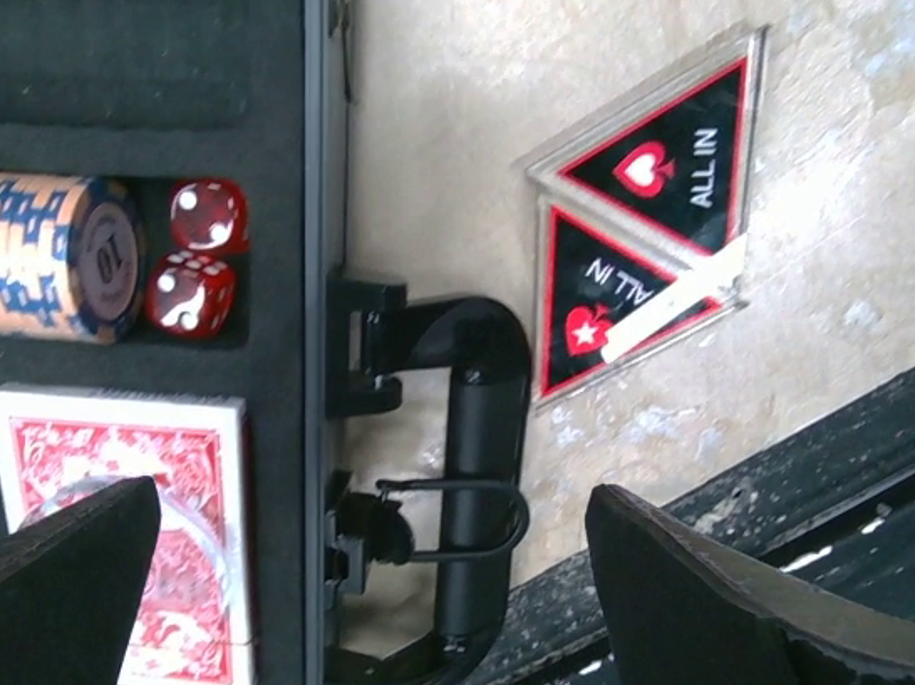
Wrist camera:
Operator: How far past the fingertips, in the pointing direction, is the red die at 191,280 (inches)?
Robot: 2.2 in.
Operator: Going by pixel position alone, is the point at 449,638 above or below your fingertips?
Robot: Below.
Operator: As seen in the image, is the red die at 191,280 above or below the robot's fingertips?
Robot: Above.
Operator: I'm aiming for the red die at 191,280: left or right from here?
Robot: Left.
